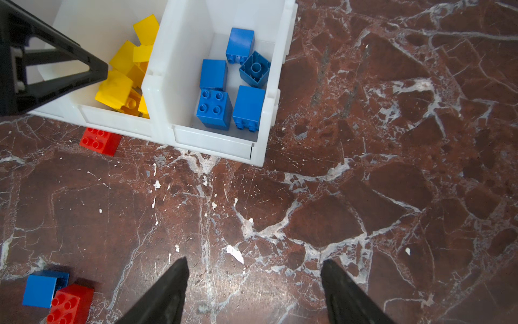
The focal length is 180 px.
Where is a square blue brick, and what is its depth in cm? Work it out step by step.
Pixel: (214, 70)
Edges: (201, 73), (226, 76)
Apparent size = sqrt((226 - 201)**2 + (76 - 73)**2) = 25 px
Actual size ~ 3.4 cm
Distance = focal length * actual size / apparent size = 180 * 3.4 / 25 = 24.5 cm
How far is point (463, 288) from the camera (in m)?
0.202
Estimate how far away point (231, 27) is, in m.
0.252
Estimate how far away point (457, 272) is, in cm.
20.5
